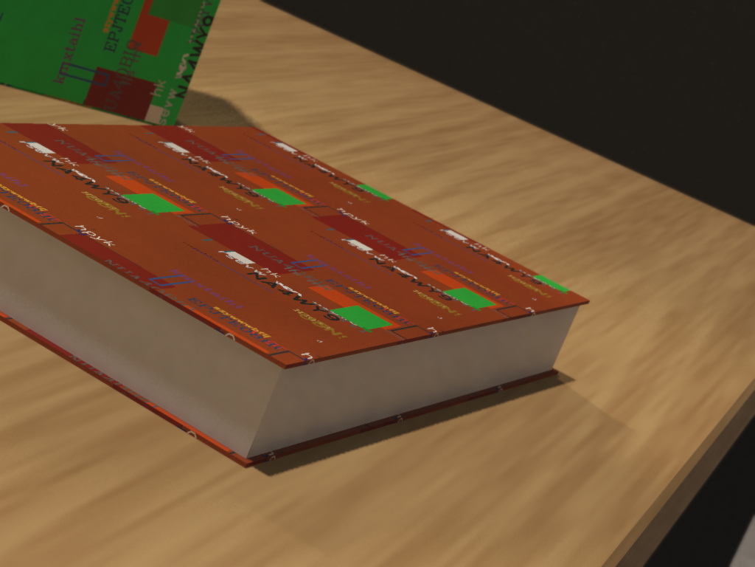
Prompt: I'd like the distance from the camera to the book at [256, 286]. Say it as you would aloud.
Response: Four hundred twenty-one millimetres.

Prompt: Is the point at [731, 519] nearer to the camera than the point at [137, 17], or the other way round?
Response: The point at [137, 17].

Prompt: The point at [225, 459]: more than 600 millimetres from the lens or not? Yes or no?
Response: No.

Prompt: What's the distance to the point at [112, 373] from the camera position? Say it as you would aloud.
Response: Three hundred ninety-nine millimetres.

Prompt: Where along the depth axis is the point at [358, 187], counting from the camera? Say it as you would aloud.
Response: Five hundred fifty-five millimetres.

Prompt: Would the point at [181, 168] be more than 300 millimetres from the camera in this shot? Yes or no?
Response: Yes.

